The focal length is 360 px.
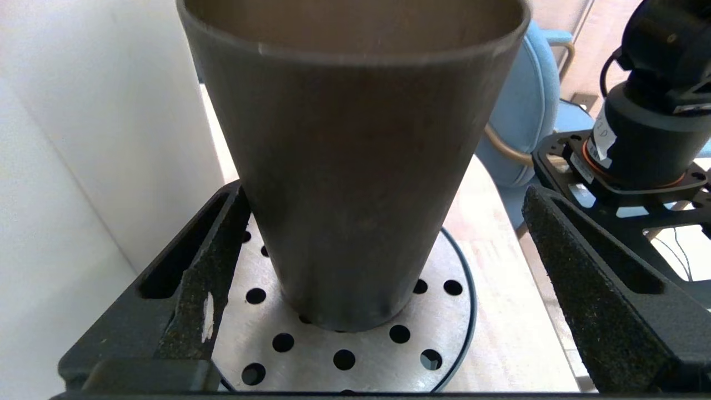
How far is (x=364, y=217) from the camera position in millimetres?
87

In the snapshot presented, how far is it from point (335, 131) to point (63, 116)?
6.4cm

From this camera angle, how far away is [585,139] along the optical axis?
38.4cm

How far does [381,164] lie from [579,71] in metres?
1.522

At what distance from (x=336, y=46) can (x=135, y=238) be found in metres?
0.087

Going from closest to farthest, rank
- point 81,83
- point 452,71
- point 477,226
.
point 452,71 → point 81,83 → point 477,226

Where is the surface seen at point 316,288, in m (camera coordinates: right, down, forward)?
(-0.013, 0.027, 0.120)

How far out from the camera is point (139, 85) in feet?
0.358

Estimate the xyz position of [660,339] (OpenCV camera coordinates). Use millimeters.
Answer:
(56, 25, 67)

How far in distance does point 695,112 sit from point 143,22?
1.255 ft

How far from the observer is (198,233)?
3.99 inches

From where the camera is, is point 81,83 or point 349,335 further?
point 349,335

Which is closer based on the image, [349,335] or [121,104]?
[121,104]

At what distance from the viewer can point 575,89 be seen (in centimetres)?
132.2

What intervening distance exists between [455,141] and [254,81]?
0.041 metres

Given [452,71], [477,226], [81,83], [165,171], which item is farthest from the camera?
[477,226]

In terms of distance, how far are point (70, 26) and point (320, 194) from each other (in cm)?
6.8

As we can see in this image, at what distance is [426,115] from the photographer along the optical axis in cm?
6.6

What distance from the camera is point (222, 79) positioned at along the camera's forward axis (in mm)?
68

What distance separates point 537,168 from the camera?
39.7cm

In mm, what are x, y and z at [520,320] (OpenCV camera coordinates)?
(92, 64, 202)

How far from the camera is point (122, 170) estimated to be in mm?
103
